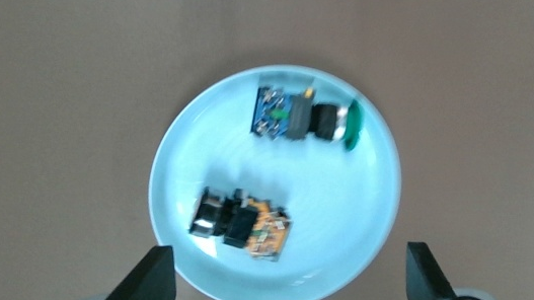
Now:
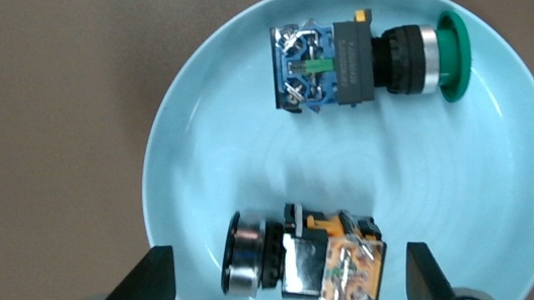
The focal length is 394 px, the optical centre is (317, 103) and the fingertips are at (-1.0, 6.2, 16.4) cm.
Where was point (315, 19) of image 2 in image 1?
[284, 87]
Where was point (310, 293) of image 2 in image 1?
[240, 242]
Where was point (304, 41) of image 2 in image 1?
[275, 99]
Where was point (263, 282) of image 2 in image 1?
[216, 230]
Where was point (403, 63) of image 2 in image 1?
[325, 123]
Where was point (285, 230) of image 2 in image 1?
[235, 203]
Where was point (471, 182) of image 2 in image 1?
[348, 198]
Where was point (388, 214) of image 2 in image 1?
[296, 207]
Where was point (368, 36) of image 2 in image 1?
[310, 105]
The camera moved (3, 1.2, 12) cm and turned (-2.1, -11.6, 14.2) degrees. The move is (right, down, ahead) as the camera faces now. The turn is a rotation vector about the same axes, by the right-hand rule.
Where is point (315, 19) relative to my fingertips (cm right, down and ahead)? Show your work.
In image 1: (284, 87)
Lens distortion: small
Corrected for the turn = (284, 87) rotated by (2.1, 11.6, -14.2) degrees = (359, 71)
Shift in y = 71 - 19 = 52 px
Pixels from centre = 71 - 103 = -32 px
Depth = (focal length * move down - pixels from centre * move ahead) / shift = (394 * 1.2 - (-32) * 12) / 52 = (472.8 - (-384)) / 52 = 856.8 / 52 = 16.5 cm
Right of the camera = (x - centre x) * depth / focal length = (315 - 317) * 16.5 / 394 = -0.1 cm
Down from the camera = (y - centre y) * depth / focal length = (19 - 103) * 16.5 / 394 = -3.5 cm
Offset = (right, down, depth) - fingertips = (-0.1, -3.5, 16.5) - (-1.0, 6.2, 16.4) = (0.9, -9.7, 0.1) cm
Between the fingers? no
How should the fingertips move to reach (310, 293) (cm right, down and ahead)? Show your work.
In image 1: (240, 242)
Lens distortion: small
Corrected for the turn = (240, 242) rotated by (2.1, 11.6, -14.2) degrees = (354, 229)
Shift in y = 229 - 293 = -64 px
Pixels from centre = 229 - 103 = 126 px
Depth = (focal length * move down - pixels from centre * move ahead) / shift = (394 * 1.2 - 126 * 12) / (-64) = (472.8 - 1512) / (-64) = -1039.2 / (-64) = 16.2 cm
Right of the camera = (x - centre x) * depth / focal length = (310 - 317) * 16.2 / 394 = -0.3 cm
Down from the camera = (y - centre y) * depth / focal length = (293 - 103) * 16.2 / 394 = 7.8 cm
Offset = (right, down, depth) - fingertips = (-0.3, 7.8, 16.2) - (-1.0, 6.2, 16.4) = (0.7, 1.6, -0.2) cm
Between the fingers? maybe
